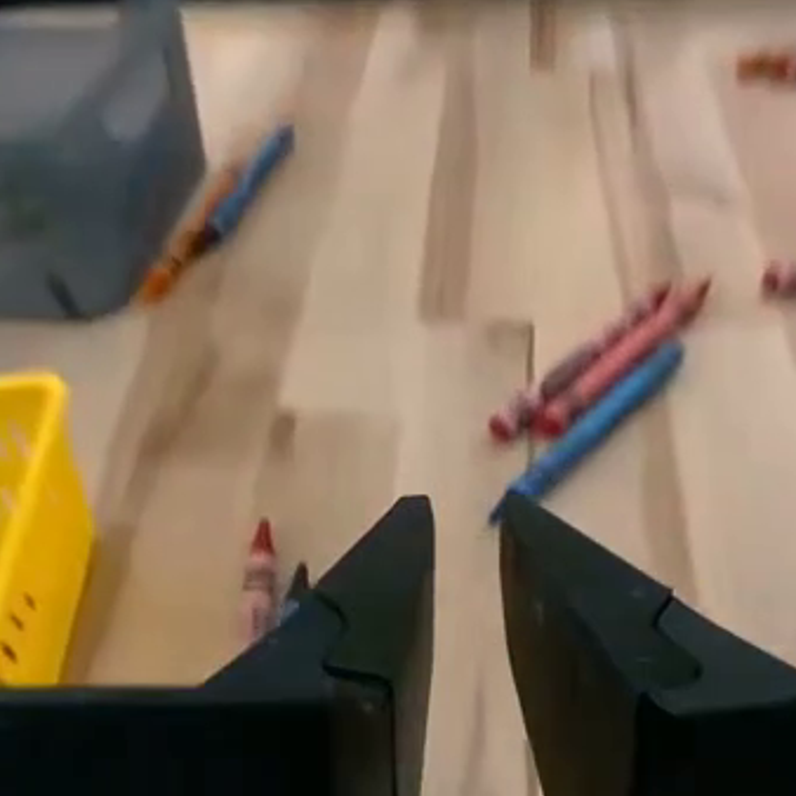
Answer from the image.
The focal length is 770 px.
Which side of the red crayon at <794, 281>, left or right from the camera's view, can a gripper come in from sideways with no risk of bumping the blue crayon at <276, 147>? right
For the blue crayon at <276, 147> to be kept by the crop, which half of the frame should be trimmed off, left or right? right
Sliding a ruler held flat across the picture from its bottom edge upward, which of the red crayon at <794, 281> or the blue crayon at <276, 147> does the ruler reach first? the red crayon
